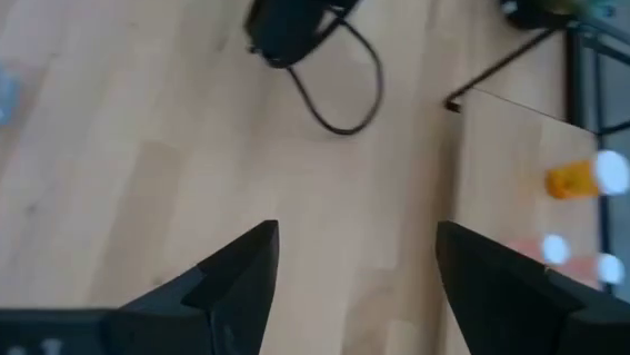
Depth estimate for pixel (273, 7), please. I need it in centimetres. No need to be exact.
The camera is 26 cm from pixel (273, 7).

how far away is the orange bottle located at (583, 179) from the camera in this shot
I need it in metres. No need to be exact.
Estimated at 0.38 m.

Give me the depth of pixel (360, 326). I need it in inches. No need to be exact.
I'd estimate 14 in.

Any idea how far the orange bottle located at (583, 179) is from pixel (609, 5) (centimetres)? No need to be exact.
~31 cm

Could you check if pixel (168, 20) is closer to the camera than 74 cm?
Yes.

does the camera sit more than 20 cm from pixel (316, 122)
Yes.

